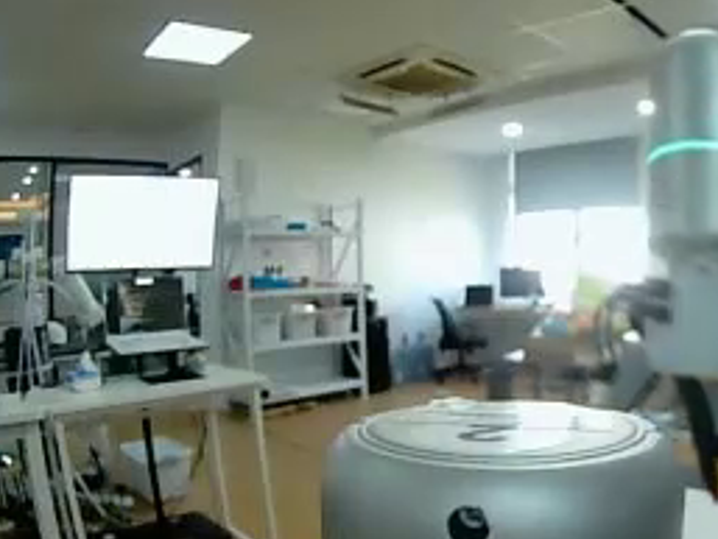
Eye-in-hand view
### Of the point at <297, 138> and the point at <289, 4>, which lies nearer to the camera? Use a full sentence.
The point at <297, 138> and the point at <289, 4> differ in depth, and the closer of them is the point at <289, 4>.

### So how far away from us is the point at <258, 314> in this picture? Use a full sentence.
The camera is separated from the point at <258, 314> by 15.8 feet.

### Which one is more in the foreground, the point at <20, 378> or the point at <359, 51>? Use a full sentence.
Of the point at <20, 378> and the point at <359, 51>, the camera is closer to the point at <20, 378>.

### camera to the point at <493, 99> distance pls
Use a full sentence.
The range from the camera to the point at <493, 99> is 15.5 feet.

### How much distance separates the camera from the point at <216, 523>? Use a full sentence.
The z-distance from the camera to the point at <216, 523> is 7.7 feet.

